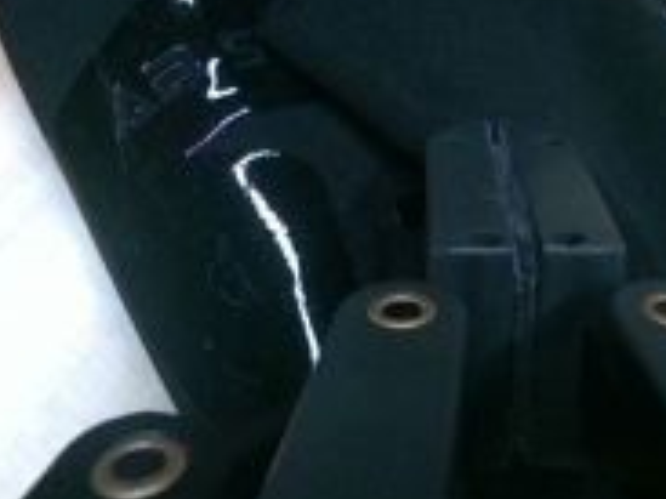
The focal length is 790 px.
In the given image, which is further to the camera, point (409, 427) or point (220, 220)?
point (220, 220)

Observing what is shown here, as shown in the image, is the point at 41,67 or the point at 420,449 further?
the point at 41,67

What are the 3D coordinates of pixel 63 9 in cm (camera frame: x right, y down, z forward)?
(-3.5, -3.2, 10.9)

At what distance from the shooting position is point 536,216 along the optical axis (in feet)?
0.28

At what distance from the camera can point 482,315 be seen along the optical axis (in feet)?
0.28

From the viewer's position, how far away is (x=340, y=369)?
0.228 ft

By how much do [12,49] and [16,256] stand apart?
0.092 ft

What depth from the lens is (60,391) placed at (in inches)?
4.31

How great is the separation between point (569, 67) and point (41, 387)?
0.283 ft

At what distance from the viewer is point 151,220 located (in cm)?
10.1

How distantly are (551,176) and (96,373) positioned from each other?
0.07 m

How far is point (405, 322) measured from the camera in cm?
7.6

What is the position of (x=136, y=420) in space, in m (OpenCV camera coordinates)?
(-0.016, 0.014, 0.069)

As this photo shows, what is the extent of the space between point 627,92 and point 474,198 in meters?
0.04

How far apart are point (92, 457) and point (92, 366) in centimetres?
4.7

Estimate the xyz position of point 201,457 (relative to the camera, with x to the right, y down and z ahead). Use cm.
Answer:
(-1.0, 1.6, 6.4)

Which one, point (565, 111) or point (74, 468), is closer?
point (74, 468)

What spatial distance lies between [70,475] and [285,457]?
0.055ft

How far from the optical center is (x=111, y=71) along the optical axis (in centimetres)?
10.6

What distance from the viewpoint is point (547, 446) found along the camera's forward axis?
88mm

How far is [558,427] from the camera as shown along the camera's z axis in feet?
0.28
